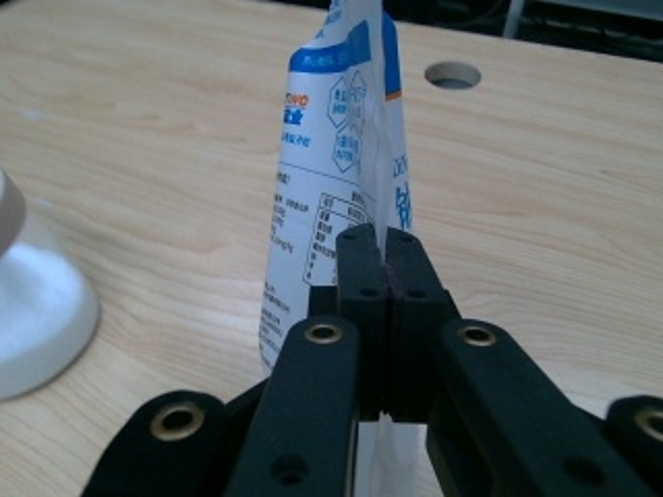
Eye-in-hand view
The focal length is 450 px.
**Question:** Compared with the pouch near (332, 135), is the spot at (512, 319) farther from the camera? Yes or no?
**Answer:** yes

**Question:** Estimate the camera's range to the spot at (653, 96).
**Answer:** 0.356 m

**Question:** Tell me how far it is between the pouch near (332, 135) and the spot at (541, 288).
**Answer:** 0.177 m

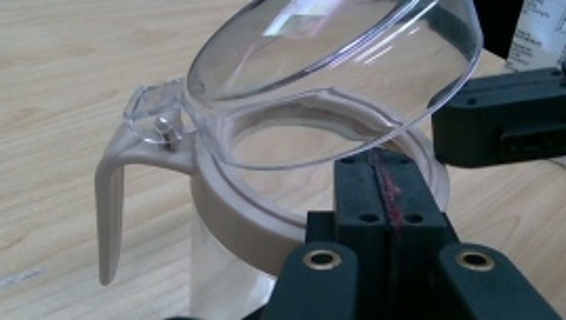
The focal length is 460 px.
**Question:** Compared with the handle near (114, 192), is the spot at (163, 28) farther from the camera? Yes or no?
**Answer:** yes

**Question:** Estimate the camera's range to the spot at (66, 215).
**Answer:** 0.225 m

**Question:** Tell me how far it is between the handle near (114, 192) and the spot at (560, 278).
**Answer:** 0.230 m

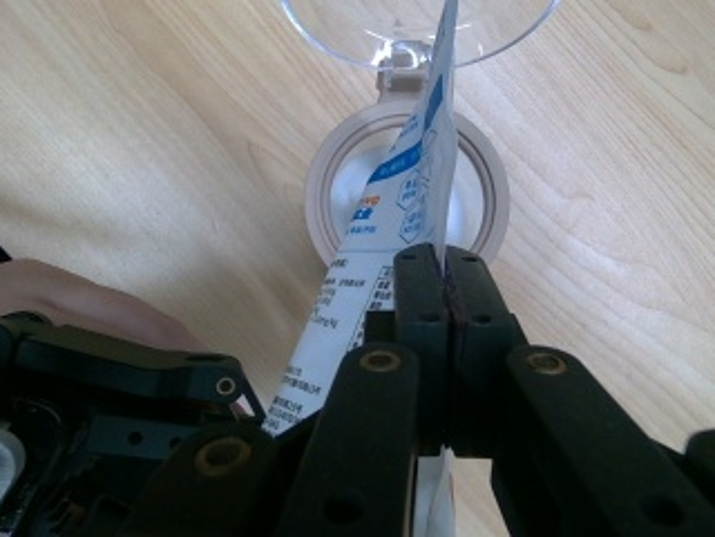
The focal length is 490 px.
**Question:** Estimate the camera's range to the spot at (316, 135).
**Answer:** 0.278 m

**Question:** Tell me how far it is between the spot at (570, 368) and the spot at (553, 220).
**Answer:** 0.225 m

